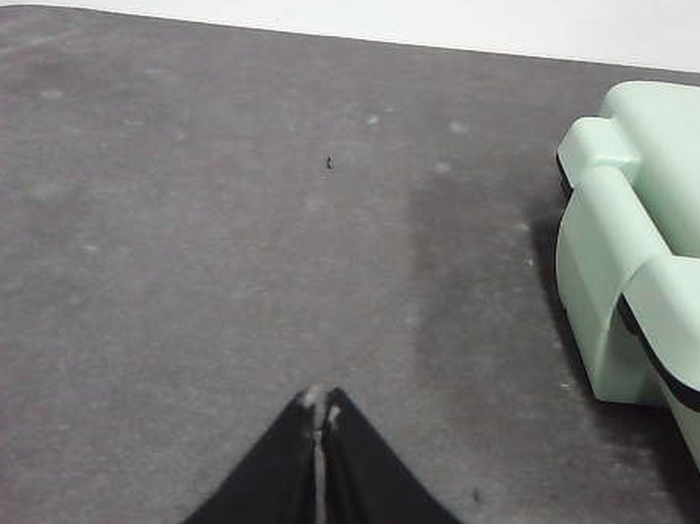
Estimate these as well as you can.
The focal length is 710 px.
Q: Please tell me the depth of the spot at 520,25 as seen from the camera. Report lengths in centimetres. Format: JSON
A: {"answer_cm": 68.0}
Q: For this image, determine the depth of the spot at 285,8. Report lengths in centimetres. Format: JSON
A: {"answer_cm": 66.4}
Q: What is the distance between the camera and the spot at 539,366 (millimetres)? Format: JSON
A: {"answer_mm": 317}
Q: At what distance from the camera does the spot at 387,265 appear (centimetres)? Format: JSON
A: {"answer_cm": 37.1}
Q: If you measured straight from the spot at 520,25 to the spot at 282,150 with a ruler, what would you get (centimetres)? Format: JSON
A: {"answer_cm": 33.3}
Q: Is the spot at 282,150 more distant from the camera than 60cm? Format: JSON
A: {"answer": false}
